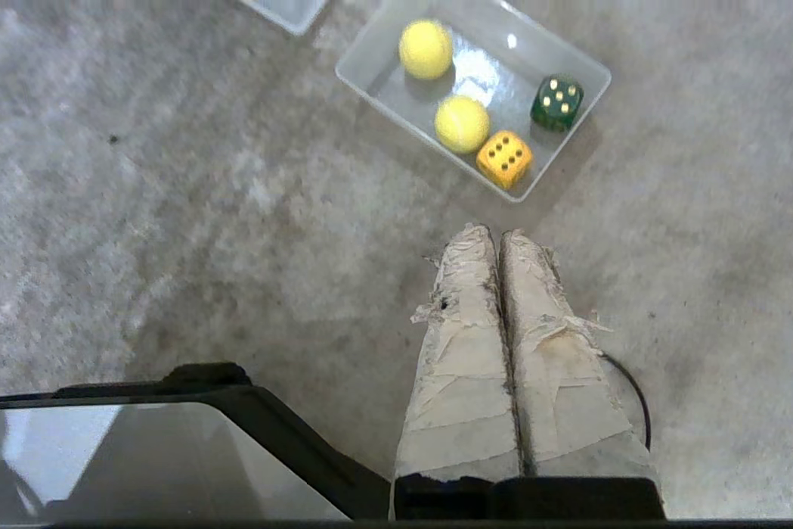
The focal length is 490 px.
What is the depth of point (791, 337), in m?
0.575
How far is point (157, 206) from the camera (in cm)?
63.9
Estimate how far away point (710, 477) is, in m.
0.570
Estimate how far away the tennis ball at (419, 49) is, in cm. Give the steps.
True span ≈ 6.3 cm
Opposite edges: (399, 49), (452, 49)
Span in the image = 452 - 399 = 53 px
Depth = focal length * true span / span in the image = 490 * 6.3 / 53 = 58.2 cm
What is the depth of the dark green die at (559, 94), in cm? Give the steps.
True span ≈ 6.0 cm
Opposite edges: (547, 128), (567, 76)
Span in the image = sqrt((567 - 547)^2 + (128 - 76)^2) = 56 px
Depth = focal length * true span / span in the image = 490 * 6.0 / 56 = 52.5 cm
